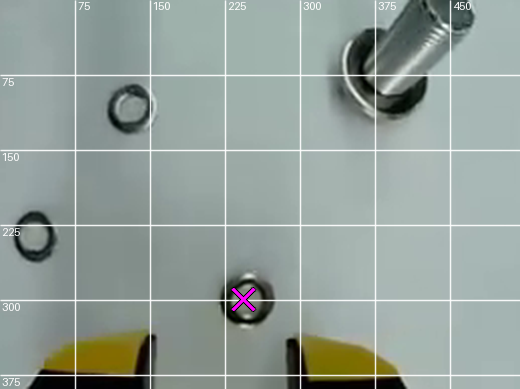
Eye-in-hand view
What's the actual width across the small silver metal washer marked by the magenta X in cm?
1.9 centimeters
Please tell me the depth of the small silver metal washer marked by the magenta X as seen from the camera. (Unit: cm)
14.5 centimeters
